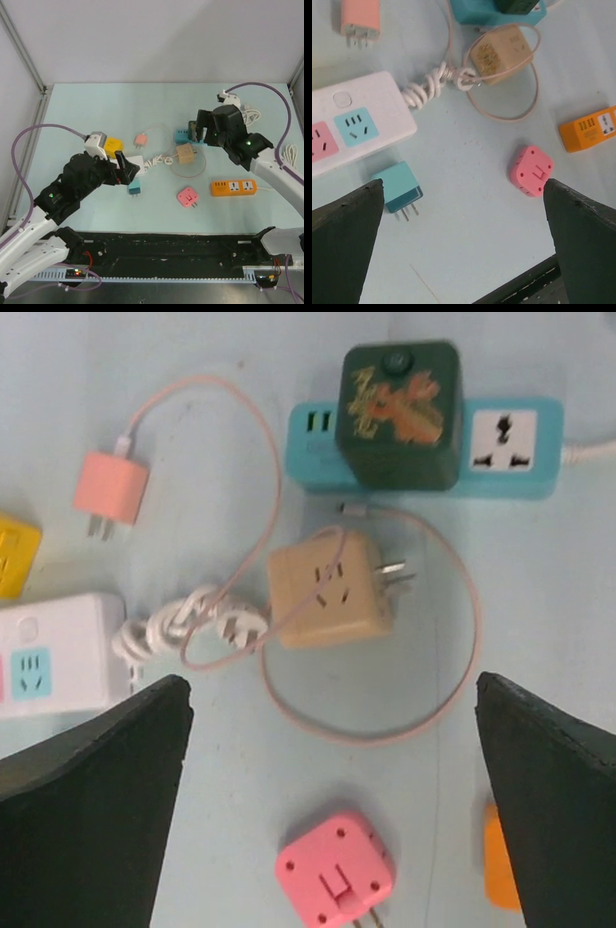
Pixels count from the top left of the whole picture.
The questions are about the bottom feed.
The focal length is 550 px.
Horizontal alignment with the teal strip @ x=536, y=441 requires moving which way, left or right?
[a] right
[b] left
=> a
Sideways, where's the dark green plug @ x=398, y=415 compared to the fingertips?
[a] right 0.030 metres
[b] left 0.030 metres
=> a
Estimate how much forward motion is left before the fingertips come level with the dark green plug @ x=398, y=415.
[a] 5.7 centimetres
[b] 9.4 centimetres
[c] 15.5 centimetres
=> c
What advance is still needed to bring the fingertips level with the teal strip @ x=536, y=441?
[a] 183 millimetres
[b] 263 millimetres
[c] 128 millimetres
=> a
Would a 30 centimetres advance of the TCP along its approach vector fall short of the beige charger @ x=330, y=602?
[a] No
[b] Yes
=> a
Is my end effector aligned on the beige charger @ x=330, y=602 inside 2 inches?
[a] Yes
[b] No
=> b
